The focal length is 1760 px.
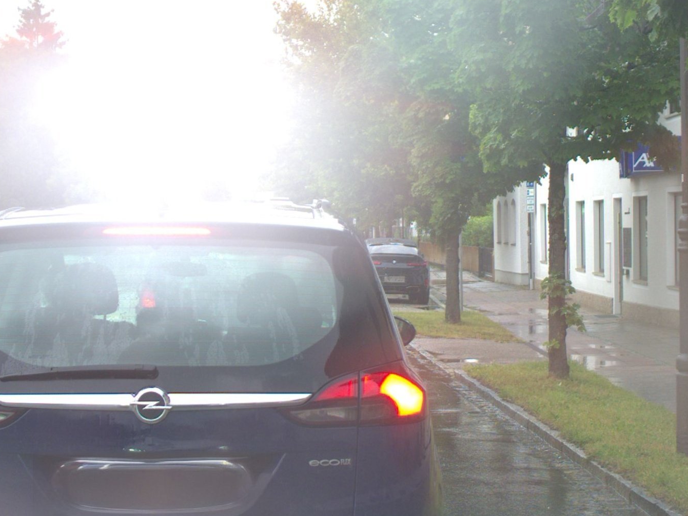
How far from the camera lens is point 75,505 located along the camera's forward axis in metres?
4.96

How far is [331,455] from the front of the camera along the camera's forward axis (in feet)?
16.8

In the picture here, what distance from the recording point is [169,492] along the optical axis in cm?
506

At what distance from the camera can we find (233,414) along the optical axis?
5.01 m

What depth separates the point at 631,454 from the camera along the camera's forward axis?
11.5 m

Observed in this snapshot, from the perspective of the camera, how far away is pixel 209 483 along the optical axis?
5.02 meters

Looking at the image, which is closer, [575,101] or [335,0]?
[575,101]

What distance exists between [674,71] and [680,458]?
6490 millimetres

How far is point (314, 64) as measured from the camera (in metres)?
56.6

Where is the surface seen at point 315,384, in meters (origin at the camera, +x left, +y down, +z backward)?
(0.08, 0.36, -5.04)

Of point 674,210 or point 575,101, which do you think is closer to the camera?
point 575,101

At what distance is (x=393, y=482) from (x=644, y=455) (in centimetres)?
670

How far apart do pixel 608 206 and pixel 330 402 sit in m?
34.3

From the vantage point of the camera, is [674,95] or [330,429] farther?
[674,95]

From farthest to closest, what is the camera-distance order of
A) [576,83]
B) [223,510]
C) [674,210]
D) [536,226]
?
1. [536,226]
2. [674,210]
3. [576,83]
4. [223,510]

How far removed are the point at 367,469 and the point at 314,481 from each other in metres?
0.16

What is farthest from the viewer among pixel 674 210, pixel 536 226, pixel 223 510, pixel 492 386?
pixel 536 226

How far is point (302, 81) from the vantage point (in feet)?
186

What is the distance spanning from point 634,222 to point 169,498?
31.5 metres

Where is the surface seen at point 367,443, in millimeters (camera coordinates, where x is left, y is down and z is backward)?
(-68, 534, -5086)

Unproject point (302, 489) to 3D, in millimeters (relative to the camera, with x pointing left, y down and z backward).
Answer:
(119, 659, -5028)

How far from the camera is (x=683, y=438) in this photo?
13.1m

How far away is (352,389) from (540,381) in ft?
42.3
